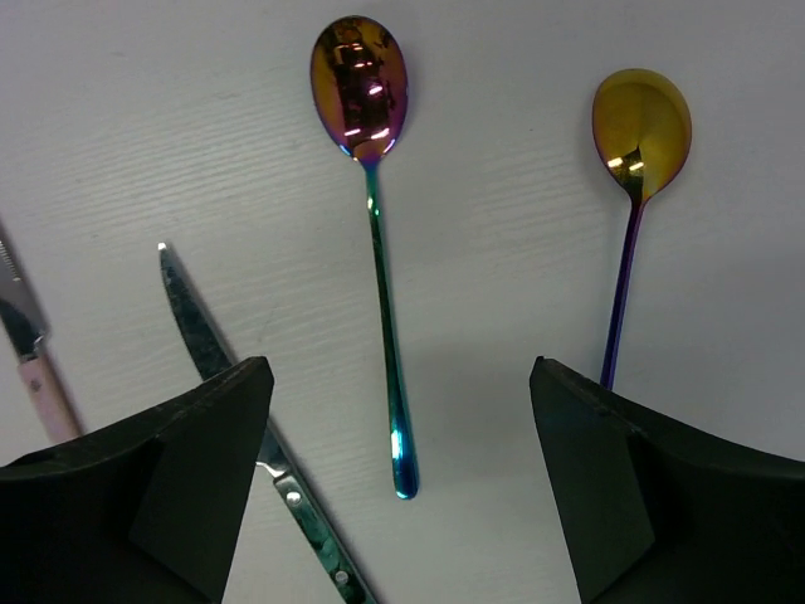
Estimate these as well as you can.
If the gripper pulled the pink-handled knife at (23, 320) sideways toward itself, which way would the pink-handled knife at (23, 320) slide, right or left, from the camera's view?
right
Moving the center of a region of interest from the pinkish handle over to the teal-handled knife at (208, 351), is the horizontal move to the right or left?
right
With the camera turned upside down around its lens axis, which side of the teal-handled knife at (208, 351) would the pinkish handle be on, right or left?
right
